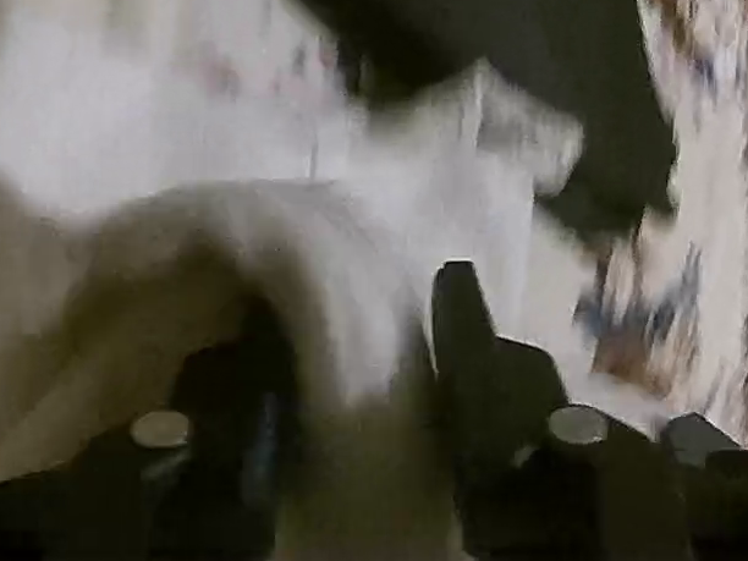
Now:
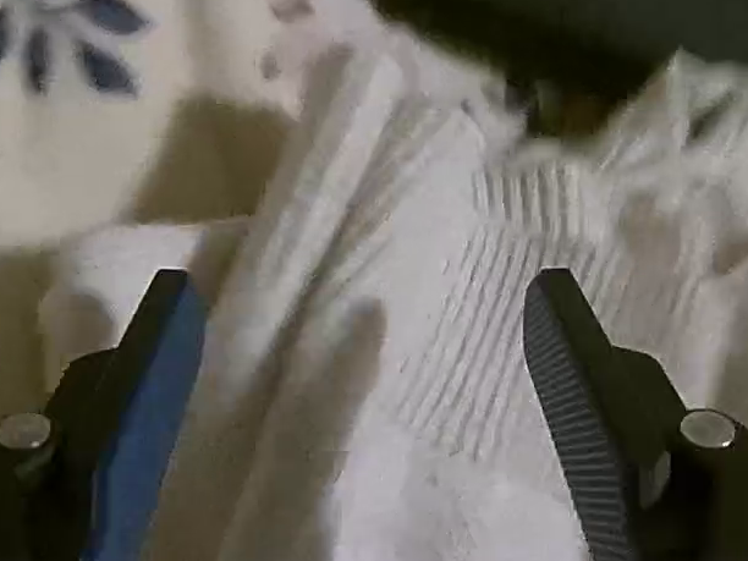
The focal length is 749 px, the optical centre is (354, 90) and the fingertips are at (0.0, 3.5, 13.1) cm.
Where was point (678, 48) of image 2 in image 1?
[483, 58]
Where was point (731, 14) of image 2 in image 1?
[543, 59]
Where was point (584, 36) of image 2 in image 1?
[414, 26]
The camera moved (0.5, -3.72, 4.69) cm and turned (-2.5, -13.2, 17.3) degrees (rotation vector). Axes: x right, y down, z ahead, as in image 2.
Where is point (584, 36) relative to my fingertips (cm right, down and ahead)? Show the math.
In image 1: (414, 26)
Lens distortion: small
Corrected for the turn = (414, 26) rotated by (2.5, 13.2, -17.3) degrees = (564, -53)
Disparity in y = -53 − 36 = -89 px
Pixels from centre = -53 − 90 = -143 px
Depth = (focal length × move down − pixels from centre × move ahead) ÷ disparity = (749 × (-3.72) − (-143) × 4.69) ÷ (-89) = (-2786.28 − (-670.67)) ÷ (-89) = -2115.61 ÷ (-89) = 23.8 cm
Right of the camera ≈ 7.6 cm
Down from the camera ≈ -1.8 cm
From the fingertips = (right, down, depth) − fingertips = (7.6, -1.8, 23.8) − (0.0, 3.5, 13.1) = (7.6, -5.3, 10.7) cm
If I closed now, would that point be between the fingertips? no
